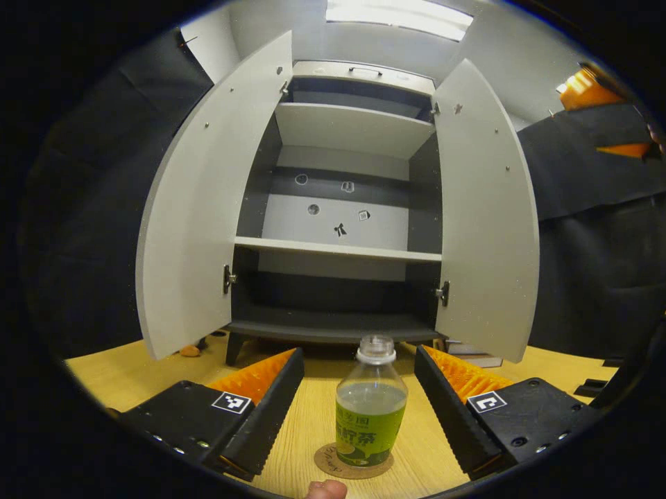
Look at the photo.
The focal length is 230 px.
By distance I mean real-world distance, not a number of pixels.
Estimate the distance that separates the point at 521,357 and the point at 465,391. About 0.270 m
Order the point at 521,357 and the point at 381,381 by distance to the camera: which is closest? The point at 381,381
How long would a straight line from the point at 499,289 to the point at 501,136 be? About 0.305 m
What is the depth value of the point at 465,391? About 0.071 m
